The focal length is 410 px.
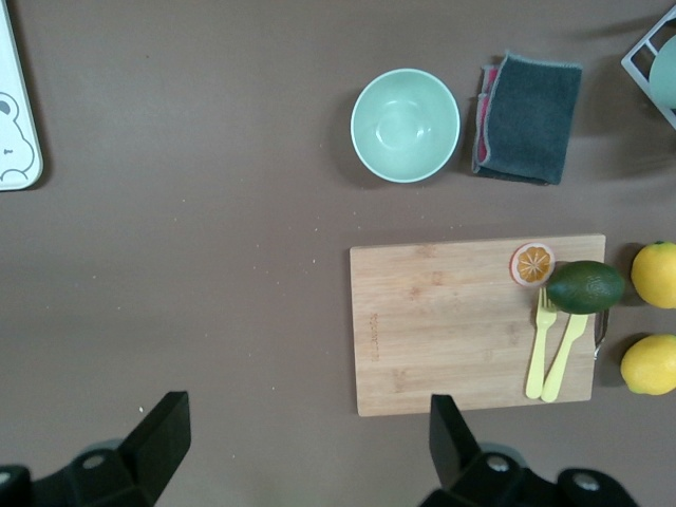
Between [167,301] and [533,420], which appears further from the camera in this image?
[533,420]

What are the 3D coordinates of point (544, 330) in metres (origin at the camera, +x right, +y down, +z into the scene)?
(0.270, 0.099, 0.538)

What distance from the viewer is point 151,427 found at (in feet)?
0.40

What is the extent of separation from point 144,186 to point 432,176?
0.36 meters

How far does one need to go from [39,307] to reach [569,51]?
741 mm

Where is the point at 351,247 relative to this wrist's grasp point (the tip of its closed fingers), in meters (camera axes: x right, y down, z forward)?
(0.024, -0.070, 0.362)

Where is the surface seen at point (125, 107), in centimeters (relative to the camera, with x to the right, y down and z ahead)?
(-25.6, -17.6, 48.2)

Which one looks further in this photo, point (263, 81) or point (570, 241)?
point (570, 241)

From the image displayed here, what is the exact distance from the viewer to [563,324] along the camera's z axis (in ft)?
1.77

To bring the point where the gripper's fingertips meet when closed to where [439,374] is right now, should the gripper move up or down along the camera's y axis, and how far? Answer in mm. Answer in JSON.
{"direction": "down", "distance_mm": 102}

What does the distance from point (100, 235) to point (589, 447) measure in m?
0.75

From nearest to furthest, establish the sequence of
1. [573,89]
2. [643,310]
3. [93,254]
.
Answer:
[573,89] < [93,254] < [643,310]

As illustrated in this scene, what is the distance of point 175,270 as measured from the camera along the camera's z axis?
0.53m

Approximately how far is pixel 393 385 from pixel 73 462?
0.49 m

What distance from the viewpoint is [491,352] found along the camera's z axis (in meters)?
0.55

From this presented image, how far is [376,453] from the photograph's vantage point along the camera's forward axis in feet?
1.95

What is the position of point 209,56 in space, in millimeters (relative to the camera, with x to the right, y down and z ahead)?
(-153, -232, 473)

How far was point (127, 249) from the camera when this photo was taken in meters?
0.52

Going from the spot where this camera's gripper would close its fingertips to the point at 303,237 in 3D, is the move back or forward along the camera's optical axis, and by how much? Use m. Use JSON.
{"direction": "forward", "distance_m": 0.358}

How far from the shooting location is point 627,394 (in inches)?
23.00

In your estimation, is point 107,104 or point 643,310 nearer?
point 107,104

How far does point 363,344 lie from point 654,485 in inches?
20.07

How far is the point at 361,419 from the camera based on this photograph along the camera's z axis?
0.58 m

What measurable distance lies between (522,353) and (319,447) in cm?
31.5

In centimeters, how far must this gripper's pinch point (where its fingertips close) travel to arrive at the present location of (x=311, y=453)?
48.7

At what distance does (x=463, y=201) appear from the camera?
0.52 m

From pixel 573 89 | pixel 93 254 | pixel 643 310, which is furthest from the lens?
pixel 643 310
